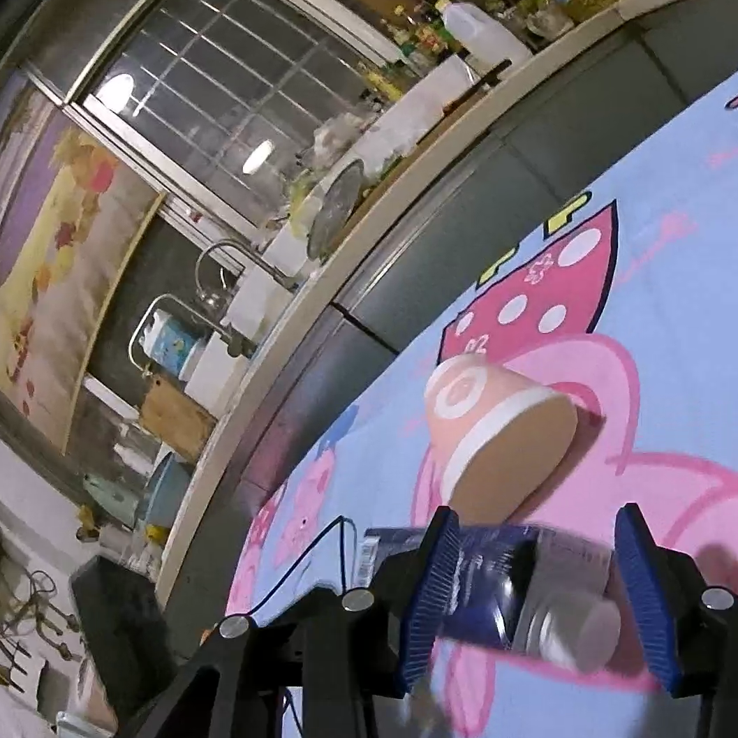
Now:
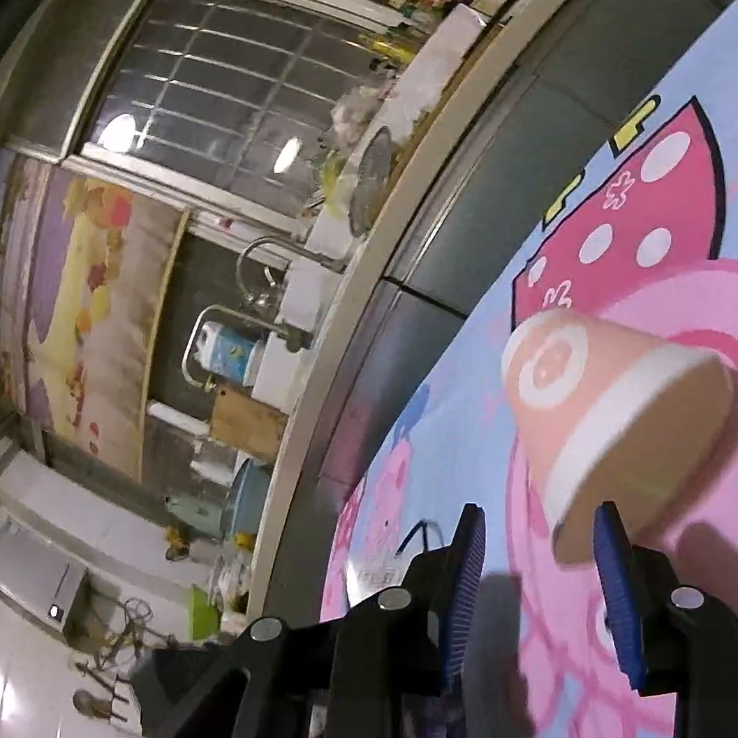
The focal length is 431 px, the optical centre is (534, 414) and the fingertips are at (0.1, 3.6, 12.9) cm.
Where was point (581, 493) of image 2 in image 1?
[461, 480]
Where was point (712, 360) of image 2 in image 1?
[563, 398]
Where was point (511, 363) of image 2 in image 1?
[432, 388]
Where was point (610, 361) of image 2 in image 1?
[498, 391]
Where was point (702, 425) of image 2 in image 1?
[557, 443]
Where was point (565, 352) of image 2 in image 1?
[471, 383]
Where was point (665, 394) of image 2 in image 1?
[527, 414]
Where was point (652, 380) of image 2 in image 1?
[521, 405]
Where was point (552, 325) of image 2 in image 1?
[467, 364]
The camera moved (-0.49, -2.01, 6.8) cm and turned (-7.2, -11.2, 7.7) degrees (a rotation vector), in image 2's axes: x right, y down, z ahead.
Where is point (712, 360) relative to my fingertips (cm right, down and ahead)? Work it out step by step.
Match in image 1: (563, 398)
Lens distortion: too large to triangulate
Estimated depth ~ 11.8 cm
Right of the camera ~ 5.2 cm
Down from the camera ~ -1.6 cm
From the fingertips = (right, down, depth) - fingertips = (5.2, -1.6, 11.8) - (0.1, 3.6, 12.9) = (5.1, -5.2, -1.1) cm
If I closed now, would that point be between the fingertips? no
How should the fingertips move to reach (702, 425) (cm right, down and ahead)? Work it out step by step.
Match in image 1: (557, 443)
Lens distortion: too large to triangulate
Estimated depth ~ 12.9 cm
Right of the camera ~ 5.3 cm
Down from the camera ~ 0.4 cm
From the fingertips = (right, down, depth) - fingertips = (5.3, 0.4, 12.9) - (0.1, 3.6, 12.9) = (5.2, -3.2, 0.0) cm
If I closed now, would that point be between the fingertips? no
